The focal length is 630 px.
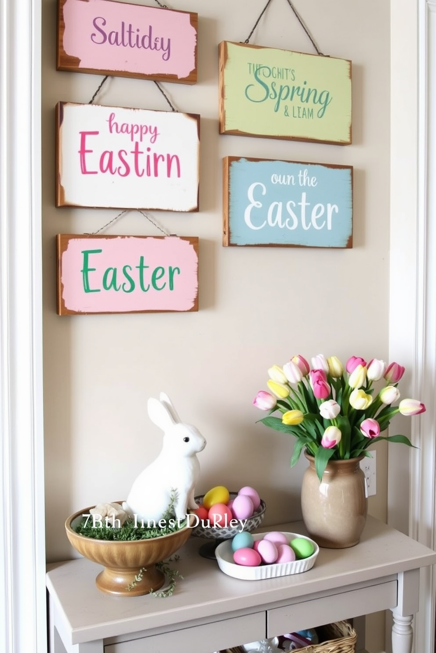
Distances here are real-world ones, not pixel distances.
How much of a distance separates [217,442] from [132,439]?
8.6 inches

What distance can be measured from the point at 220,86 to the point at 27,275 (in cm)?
64

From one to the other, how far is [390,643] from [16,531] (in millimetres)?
1114

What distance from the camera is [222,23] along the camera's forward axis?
1.51 meters

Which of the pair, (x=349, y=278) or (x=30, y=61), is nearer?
(x=30, y=61)

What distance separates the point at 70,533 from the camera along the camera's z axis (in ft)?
4.00

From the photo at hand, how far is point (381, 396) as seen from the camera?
1.48 meters

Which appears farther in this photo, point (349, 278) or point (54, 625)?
point (349, 278)

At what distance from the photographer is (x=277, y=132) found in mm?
1555

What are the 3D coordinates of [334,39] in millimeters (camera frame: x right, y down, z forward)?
(301, -740, 1634)

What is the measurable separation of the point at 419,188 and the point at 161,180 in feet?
2.34

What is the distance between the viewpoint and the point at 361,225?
1.70m

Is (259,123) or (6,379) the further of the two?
(259,123)

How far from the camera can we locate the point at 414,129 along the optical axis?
1.68 metres

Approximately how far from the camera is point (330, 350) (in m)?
1.68

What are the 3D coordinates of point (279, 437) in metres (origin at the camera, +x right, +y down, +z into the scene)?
(0.16, 0.28, 1.62)

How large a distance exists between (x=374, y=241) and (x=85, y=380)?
0.86 meters

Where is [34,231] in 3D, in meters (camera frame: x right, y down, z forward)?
(-0.37, -0.19, 1.29)

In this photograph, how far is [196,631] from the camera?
122 cm

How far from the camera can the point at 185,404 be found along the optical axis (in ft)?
4.96

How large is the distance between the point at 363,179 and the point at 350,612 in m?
1.07
